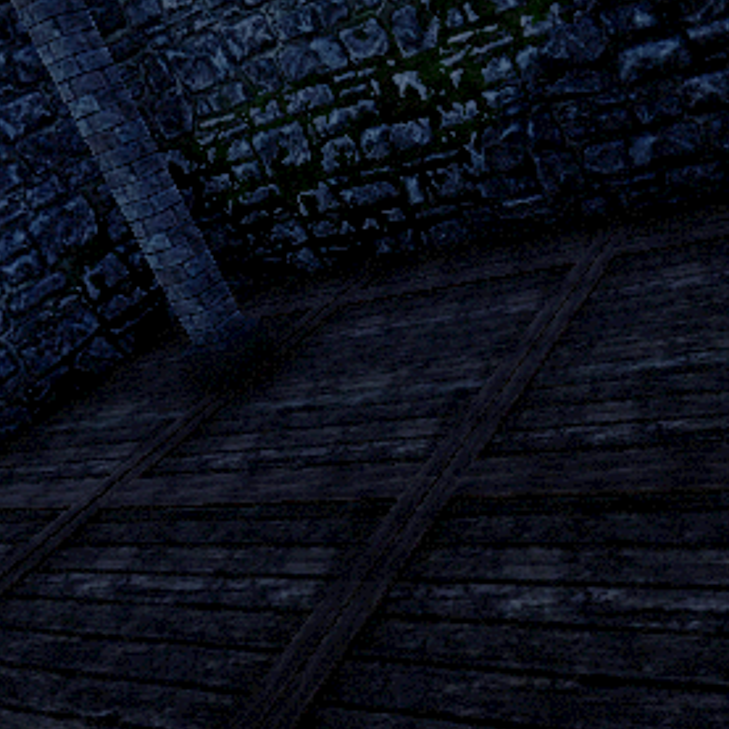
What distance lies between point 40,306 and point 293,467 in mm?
4920

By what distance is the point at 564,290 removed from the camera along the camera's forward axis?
6.43 meters

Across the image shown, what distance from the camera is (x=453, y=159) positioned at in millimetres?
8464

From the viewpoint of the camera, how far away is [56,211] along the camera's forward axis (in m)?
9.83

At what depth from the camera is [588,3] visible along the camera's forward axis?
6.85m

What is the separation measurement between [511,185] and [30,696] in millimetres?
5619

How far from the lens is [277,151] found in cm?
967

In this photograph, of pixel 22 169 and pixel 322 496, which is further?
pixel 22 169

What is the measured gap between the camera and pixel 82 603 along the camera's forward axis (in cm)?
550

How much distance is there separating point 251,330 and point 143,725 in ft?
13.5

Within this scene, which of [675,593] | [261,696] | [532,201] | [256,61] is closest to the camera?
[675,593]

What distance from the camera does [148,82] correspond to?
10.1 metres

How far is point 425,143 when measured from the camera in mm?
8553

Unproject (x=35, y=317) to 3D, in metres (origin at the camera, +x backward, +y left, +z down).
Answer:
(-9.60, 3.31, -0.57)

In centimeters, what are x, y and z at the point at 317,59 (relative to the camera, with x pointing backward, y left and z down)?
(-871, 47, -321)

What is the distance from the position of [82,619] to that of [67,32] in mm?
4324

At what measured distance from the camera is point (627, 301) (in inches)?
230

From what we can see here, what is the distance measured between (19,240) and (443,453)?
626 cm

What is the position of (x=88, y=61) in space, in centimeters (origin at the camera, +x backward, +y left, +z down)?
(-694, 213, -243)

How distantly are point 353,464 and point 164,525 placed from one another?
1327mm

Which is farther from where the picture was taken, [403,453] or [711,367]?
[403,453]

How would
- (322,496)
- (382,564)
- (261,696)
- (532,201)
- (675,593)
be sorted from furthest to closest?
(532,201) > (322,496) > (382,564) > (261,696) > (675,593)

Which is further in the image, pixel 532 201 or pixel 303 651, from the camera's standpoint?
pixel 532 201
